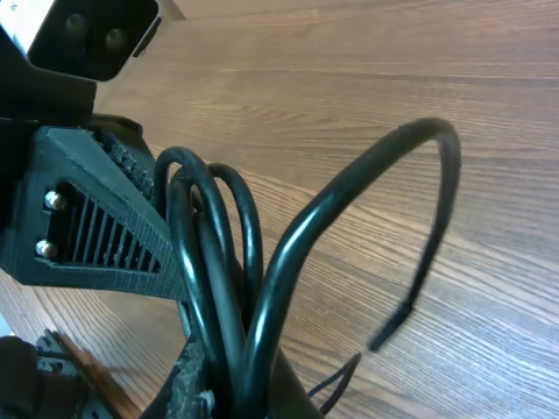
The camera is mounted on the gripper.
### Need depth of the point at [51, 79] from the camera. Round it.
0.16 metres

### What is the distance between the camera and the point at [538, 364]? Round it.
0.32 metres

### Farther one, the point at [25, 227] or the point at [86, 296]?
The point at [86, 296]

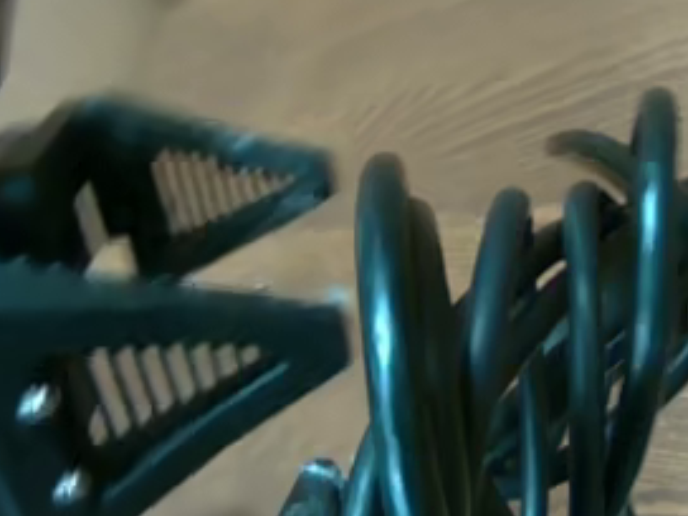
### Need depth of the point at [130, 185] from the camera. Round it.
0.27 metres

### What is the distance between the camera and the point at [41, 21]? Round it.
1.06 metres

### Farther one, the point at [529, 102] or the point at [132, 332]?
The point at [529, 102]

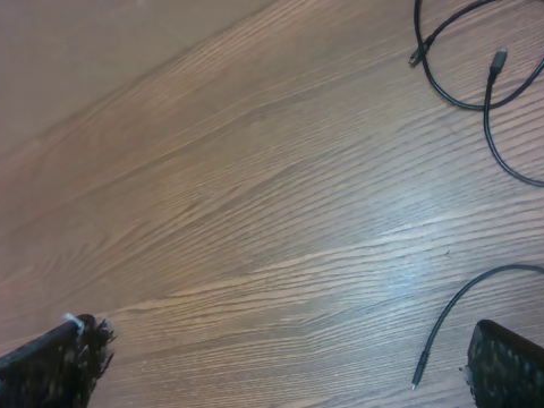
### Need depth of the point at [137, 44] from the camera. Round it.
0.58 metres

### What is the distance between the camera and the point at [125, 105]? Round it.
0.65 metres

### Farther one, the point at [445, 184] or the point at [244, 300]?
The point at [244, 300]

